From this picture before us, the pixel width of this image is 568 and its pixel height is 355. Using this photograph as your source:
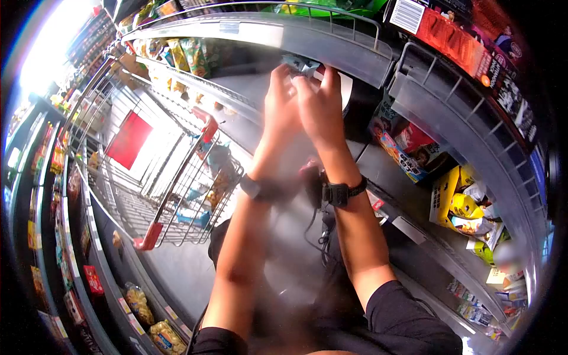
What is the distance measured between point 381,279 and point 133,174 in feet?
3.094

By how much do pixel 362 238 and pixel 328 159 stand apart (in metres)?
0.149

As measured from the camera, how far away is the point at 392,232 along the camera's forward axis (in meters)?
0.382

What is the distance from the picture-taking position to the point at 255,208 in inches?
10.43

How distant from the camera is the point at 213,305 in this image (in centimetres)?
22.0

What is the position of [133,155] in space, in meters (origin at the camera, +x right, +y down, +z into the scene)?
(-0.646, -0.102, 0.590)

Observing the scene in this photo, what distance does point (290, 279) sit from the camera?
870 mm

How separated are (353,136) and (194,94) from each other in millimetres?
1096

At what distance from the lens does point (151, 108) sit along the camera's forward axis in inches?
23.65

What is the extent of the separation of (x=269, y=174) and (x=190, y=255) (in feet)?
3.403

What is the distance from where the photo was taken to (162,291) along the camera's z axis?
0.753 m

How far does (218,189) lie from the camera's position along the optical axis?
20.61 inches

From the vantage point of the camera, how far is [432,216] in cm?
32.1

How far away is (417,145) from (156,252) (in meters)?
1.378

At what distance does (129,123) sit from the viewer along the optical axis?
53.2cm

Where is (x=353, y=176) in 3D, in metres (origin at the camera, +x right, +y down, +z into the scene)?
(0.104, -0.003, 0.251)

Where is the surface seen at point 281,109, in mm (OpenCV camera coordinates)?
(-1, -105, 264)
